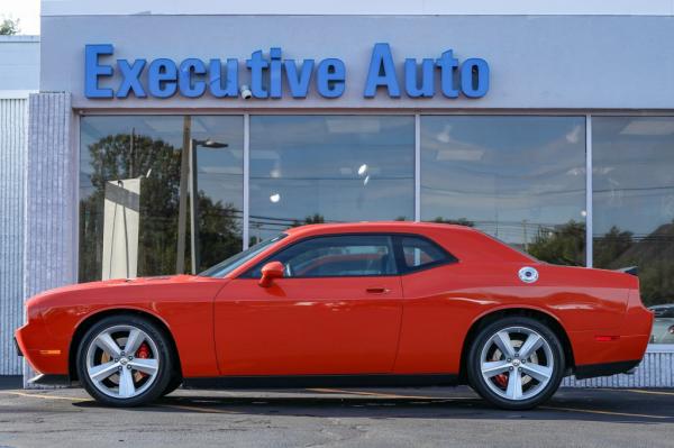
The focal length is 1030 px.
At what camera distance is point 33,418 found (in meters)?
7.24

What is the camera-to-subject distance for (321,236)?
7.91 metres

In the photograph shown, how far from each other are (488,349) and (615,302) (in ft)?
3.37

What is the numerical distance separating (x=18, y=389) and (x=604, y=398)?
560 centimetres

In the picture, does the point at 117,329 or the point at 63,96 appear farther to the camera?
the point at 63,96

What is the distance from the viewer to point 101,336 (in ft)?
25.1

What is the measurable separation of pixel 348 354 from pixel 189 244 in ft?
12.6

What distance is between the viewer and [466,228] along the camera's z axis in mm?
8148

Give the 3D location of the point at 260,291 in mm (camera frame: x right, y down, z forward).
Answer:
(-571, 500, 7613)

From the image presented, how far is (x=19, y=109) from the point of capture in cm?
1202

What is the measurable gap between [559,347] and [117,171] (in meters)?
5.53

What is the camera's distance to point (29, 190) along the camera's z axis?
10602 millimetres

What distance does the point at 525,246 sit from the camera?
10.8m

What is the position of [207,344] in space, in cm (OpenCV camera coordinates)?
(-96, 89, 757)

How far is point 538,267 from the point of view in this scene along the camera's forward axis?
779cm

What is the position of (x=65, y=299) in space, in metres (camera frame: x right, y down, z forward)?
(-2.04, 0.57, 7.70)

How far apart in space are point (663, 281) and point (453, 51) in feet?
10.8

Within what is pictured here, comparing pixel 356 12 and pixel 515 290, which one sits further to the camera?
pixel 356 12

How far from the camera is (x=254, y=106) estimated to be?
1073 cm

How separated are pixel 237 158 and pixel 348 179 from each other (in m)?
1.21
